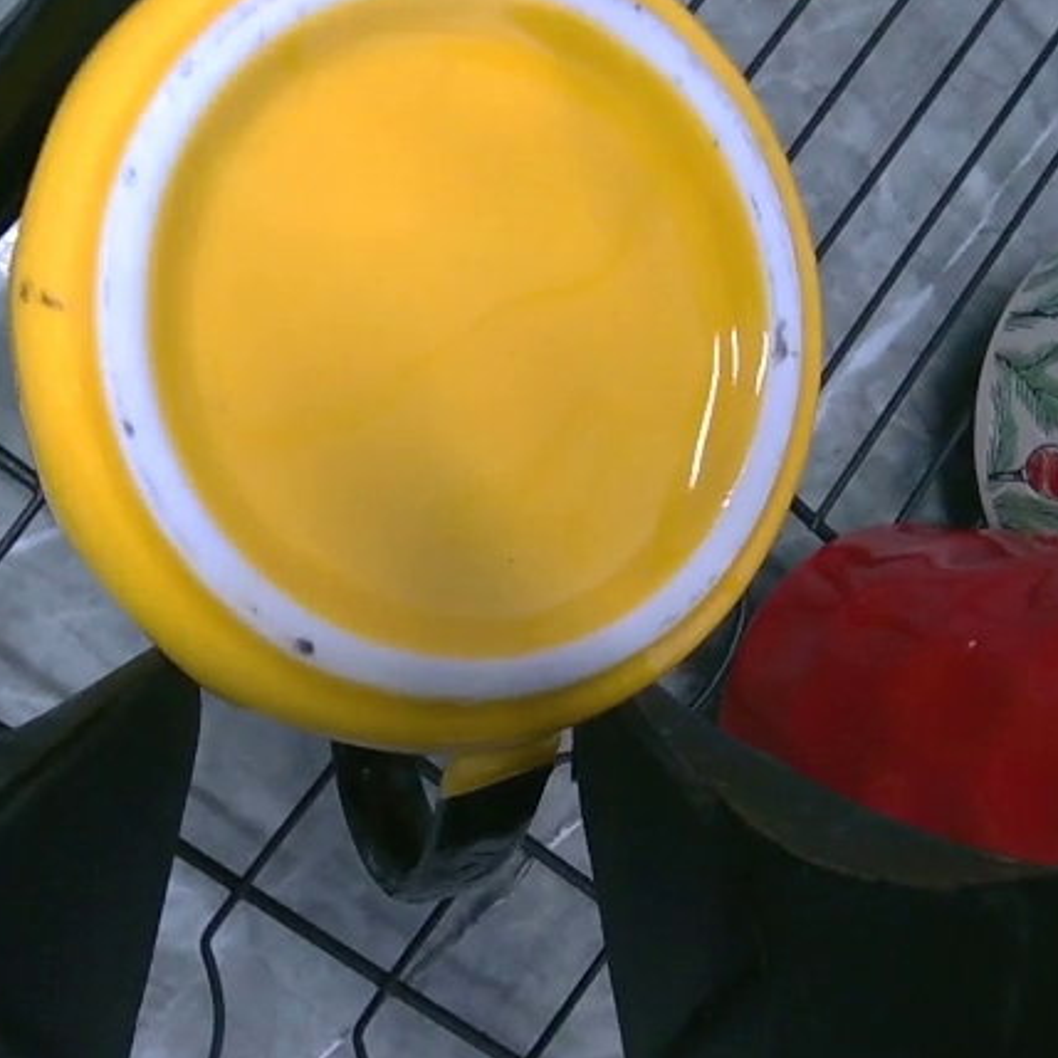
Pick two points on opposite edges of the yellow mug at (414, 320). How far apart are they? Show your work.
True size ~ 7.8 cm
Opposite edges: (127, 13), (706, 632)
Apparent size = sqrt((706 - 127)**2 + (632 - 13)**2) = 848 px
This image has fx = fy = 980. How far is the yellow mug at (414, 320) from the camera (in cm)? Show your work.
Depth = focal length * true size / apparent size = 980 * 7.8 / 848 = 9.0 cm
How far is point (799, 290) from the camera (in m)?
0.098
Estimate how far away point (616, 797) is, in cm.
11.8
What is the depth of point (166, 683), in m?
0.130
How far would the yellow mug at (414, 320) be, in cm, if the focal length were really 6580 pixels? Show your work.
Depth = focal length * true size / apparent size = 6580 * 7.8 / 848 = 60.5 cm
